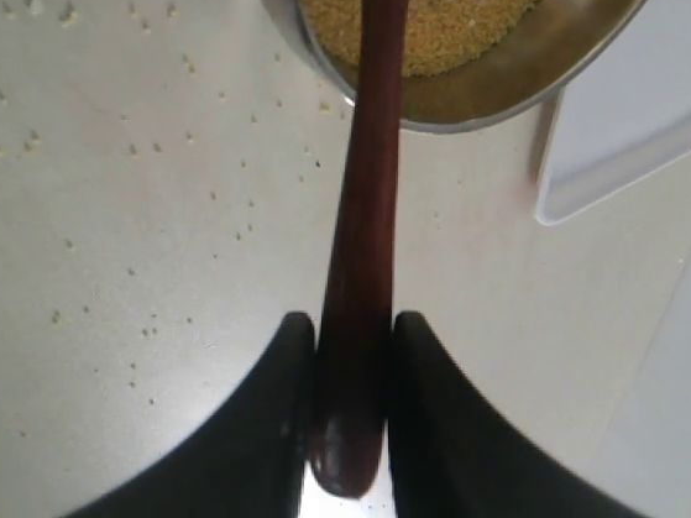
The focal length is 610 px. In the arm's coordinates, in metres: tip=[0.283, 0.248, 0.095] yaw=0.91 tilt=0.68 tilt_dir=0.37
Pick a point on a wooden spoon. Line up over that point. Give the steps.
Wooden spoon: pixel (372, 110)
Going straight down, the gripper lands at: (158, 119)
Gap right in the picture ≈ 0.015 m
Gap up in the picture ≈ 0.042 m
Picture right, in the arm's axes = (cos(yaw), sin(yaw)) = (cos(0.91), sin(0.91)) = (0.614, 0.790)
Picture up, in the arm's axes = (-sin(yaw), cos(yaw)) = (-0.790, 0.614)
Move = gap right × picture right + gap up × picture up = 0.015 × (0.614, 0.790) + 0.042 × (-0.790, 0.614) = (-0.024, 0.038) m
New position = tip + move = (0.283, 0.248) + (-0.024, 0.038) = (0.259, 0.286) m
Distance to move = √((-0.024)² + 0.038²) = 0.045 m
Lined up already (within 0.02 m)? 0.045 ≥ 0.02, so no
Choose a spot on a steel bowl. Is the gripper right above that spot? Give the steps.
Steel bowl: pixel (544, 62)
Going straight down, the gripper lands at: (158, 119)
Gap right in the picture ≈ 0.098 m
Gap up in the picture ≈ 0.018 m
Picture right, in the arm's axes = (cos(yaw), sin(yaw)) = (cos(0.91), sin(0.91)) = (0.614, 0.790)
Picture up, in the arm's axes = (-sin(yaw), cos(yaw)) = (-0.790, 0.614)
Move = gap right × picture right + gap up × picture up = 0.098 × (0.614, 0.790) + 0.018 × (-0.790, 0.614) = (0.046, 0.088) m
New position = tip + move = (0.283, 0.248) + (0.046, 0.088) = (0.329, 0.336) m
Distance to move = √(0.046² + 0.088²) = 0.099 m
Lined up (within 0.02 m)? 0.099 ≥ 0.02, so no
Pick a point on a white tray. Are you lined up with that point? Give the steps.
White tray: pixel (632, 160)
Going straight down, the gripper lands at: (158, 119)
Gap right in the picture ≈ 0.284 m
Gap up in the picture ≈ -0.123 m
Picture right, in the arm's axes = (cos(yaw), sin(yaw)) = (cos(0.91), sin(0.91)) = (0.614, 0.790)
Picture up, in the arm's axes = (-sin(yaw), cos(yaw)) = (-0.790, 0.614)
Move = gap right × picture right + gap up × picture up = 0.284 × (0.614, 0.790) + (-0.123) × (-0.790, 0.614) = (0.272, 0.149) m
New position = tip + move = (0.283, 0.248) + (0.272, 0.149) = (0.555, 0.397) m
Distance to move = √(0.272² + 0.149²) = 0.310 m
Lined up (within 0.02 m)? 0.310 ≥ 0.02, so no
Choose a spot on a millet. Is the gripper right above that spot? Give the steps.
Millet: pixel (482, 0)
Going straight down, the gripper lands at: (158, 119)
Gap right in the picture ≈ 0.085 m
Gap up in the picture ≈ 0.034 m
Picture right, in the arm's axes = (cos(yaw), sin(yaw)) = (cos(0.91), sin(0.91)) = (0.614, 0.790)
Picture up, in the arm's axes = (-sin(yaw), cos(yaw)) = (-0.790, 0.614)
Move = gap right × picture right + gap up × picture up = 0.085 × (0.614, 0.790) + 0.034 × (-0.790, 0.614) = (0.025, 0.088) m
New position = tip + move = (0.283, 0.248) + (0.025, 0.088) = (0.308, 0.336) m
Distance to move = √(0.025² + 0.088²) = 0.091 m
Lined up (within 0.02 m)? 0.091 ≥ 0.02, so no
